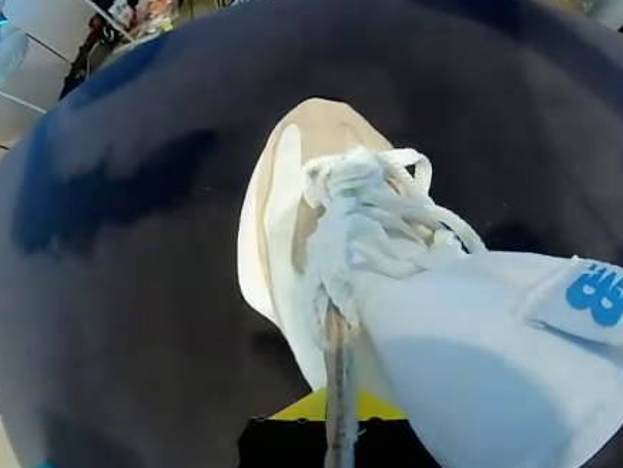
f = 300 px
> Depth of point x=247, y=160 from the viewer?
Point x=247, y=160 has a depth from the camera of 23.8cm.
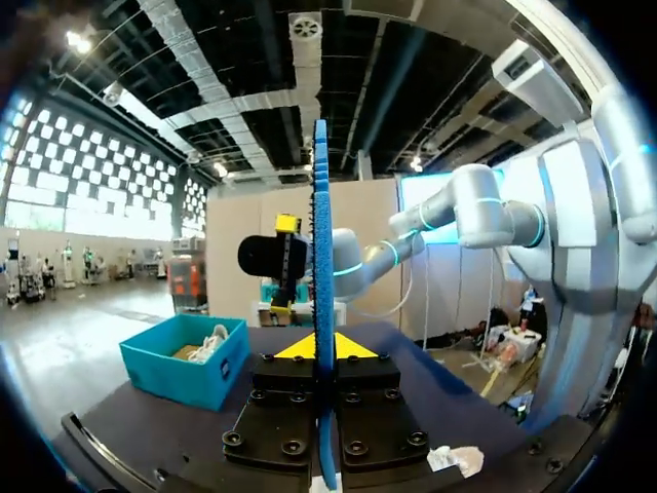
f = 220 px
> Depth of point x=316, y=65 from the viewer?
Point x=316, y=65 has a depth from the camera of 314.0cm.
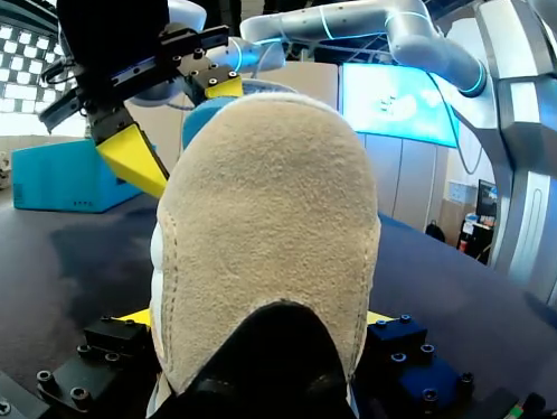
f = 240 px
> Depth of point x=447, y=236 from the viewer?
Point x=447, y=236 has a depth from the camera of 231.5cm.
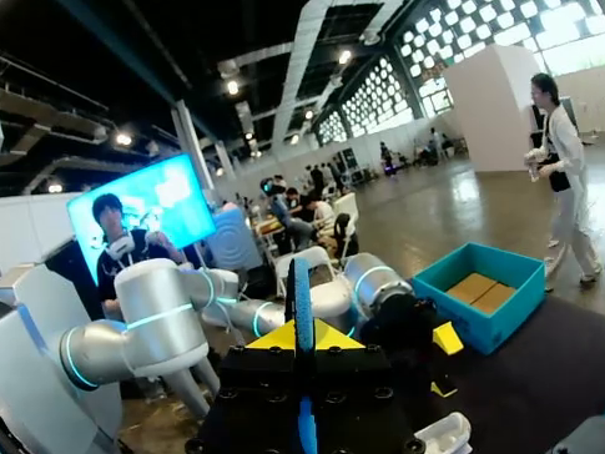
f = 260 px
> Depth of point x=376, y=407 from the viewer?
Point x=376, y=407 has a depth from the camera of 6.5cm.
